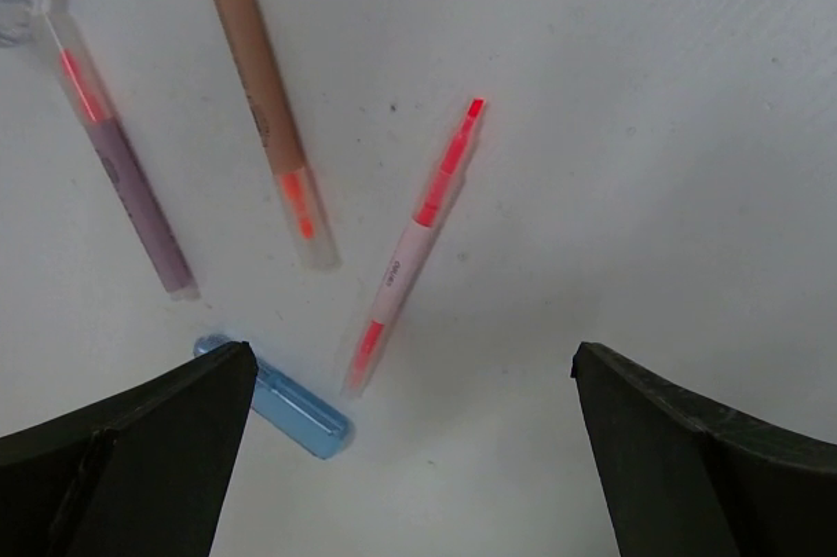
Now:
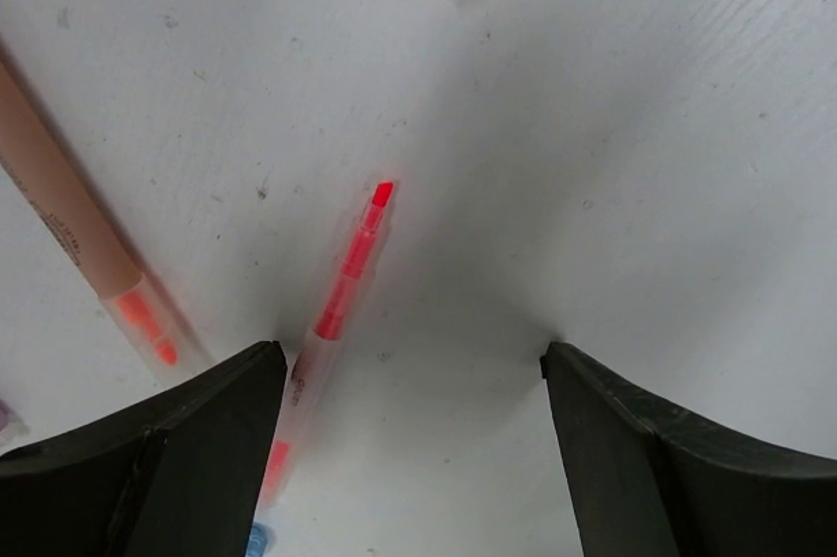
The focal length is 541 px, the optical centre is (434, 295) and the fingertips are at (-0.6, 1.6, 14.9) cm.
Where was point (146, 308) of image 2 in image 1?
[300, 189]
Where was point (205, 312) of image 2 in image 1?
[338, 201]
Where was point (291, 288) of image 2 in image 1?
[402, 184]
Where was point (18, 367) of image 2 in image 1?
[206, 240]
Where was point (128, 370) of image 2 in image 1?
[277, 248]
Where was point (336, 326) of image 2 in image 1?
[430, 215]
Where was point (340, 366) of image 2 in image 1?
[428, 258]
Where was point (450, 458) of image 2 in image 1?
[507, 367]
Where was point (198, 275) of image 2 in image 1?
[339, 170]
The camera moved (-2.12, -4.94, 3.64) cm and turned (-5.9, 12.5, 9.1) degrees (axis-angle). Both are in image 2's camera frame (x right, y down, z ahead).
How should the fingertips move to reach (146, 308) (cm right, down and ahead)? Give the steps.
Same point in image 1: (300, 189)
Lens distortion: small
Corrected for the turn = (300, 189) rotated by (5.9, -12.5, -9.1) degrees = (138, 153)
Disparity in y = 153 - 308 = -155 px
Pixels from centre = 153 - 295 = -142 px
Depth = (focal length * move down - pixels from centre * move ahead) / disparity = (541 * (-4.94) - (-142) * 3.64) / (-155) = (-2672.54 - (-516.88)) / (-155) = -2155.66 / (-155) = 13.9 cm
Right of the camera = (x - centre x) * depth / focal length = (146 - 434) * 13.9 / 541 = -7.4 cm
Down from the camera = (y - centre y) * depth / focal length = (308 - 295) * 13.9 / 541 = 0.3 cm
From the fingertips = (right, down, depth) - fingertips = (-7.4, 0.3, 13.9) - (-0.6, 1.6, 14.9) = (-6.8, -1.3, -1.0) cm
Between the fingers? no
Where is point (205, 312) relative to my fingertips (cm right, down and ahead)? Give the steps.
Same point in image 1: (338, 201)
Lens distortion: small
Corrected for the turn = (338, 201) rotated by (5.9, -12.5, -9.1) degrees = (186, 162)
Disparity in y = 162 - 312 = -150 px
Pixels from centre = 162 - 295 = -133 px
Depth = (focal length * move down - pixels from centre * move ahead) / disparity = (541 * (-4.94) - (-133) * 3.64) / (-150) = (-2672.54 - (-484.12)) / (-150) = -2188.42 / (-150) = 14.6 cm
Right of the camera = (x - centre x) * depth / focal length = (205 - 434) * 14.6 / 541 = -6.2 cm
Down from the camera = (y - centre y) * depth / focal length = (312 - 295) * 14.6 / 541 = 0.5 cm
From the fingertips = (right, down, depth) - fingertips = (-6.2, 0.5, 14.6) - (-0.6, 1.6, 14.9) = (-5.6, -1.1, -0.3) cm
Between the fingers? no
